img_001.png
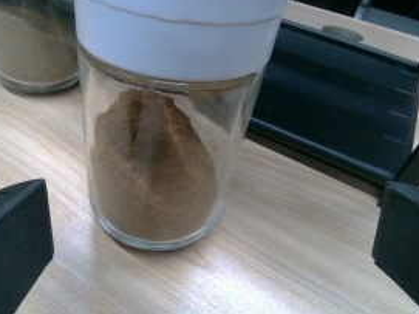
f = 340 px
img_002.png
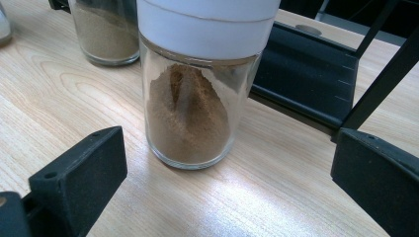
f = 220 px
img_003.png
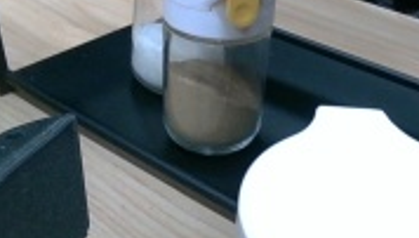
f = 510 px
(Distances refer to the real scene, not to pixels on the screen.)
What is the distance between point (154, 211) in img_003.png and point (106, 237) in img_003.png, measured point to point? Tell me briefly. roughly 28 millimeters
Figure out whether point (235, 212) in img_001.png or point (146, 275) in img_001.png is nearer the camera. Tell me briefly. point (146, 275) in img_001.png
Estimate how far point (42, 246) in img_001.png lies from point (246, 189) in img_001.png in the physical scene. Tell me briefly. That's roughly 115 millimeters.
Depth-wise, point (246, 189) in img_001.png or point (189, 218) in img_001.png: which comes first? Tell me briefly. Point (189, 218) in img_001.png is closer.
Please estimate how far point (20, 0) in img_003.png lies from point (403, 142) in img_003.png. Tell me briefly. It comes to 465 millimeters.
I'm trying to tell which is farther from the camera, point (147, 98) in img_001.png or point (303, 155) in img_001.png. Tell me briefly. I think point (303, 155) in img_001.png.
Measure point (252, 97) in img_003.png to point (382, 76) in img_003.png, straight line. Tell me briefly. Around 152 millimeters, point to point.
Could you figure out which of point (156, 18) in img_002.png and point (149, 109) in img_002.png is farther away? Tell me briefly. point (149, 109) in img_002.png
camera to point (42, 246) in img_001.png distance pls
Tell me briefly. Roughly 85 millimeters.
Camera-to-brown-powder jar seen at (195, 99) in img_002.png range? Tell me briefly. I'd say 98 millimeters.
